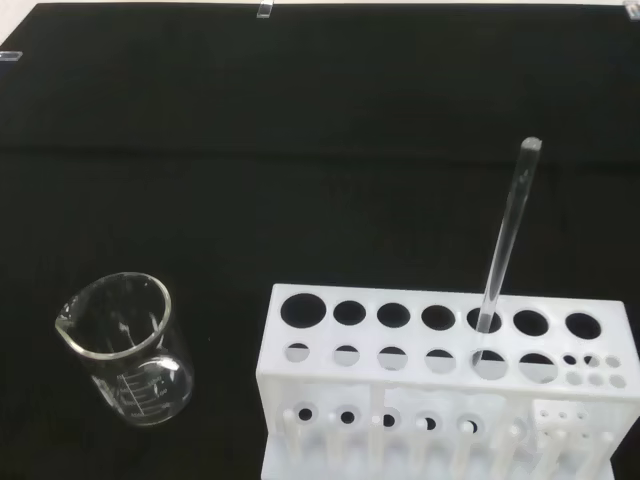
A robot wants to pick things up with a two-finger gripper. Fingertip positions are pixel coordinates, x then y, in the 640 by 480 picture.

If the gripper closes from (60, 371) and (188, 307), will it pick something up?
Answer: Yes

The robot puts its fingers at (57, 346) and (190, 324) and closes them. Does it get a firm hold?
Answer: Yes

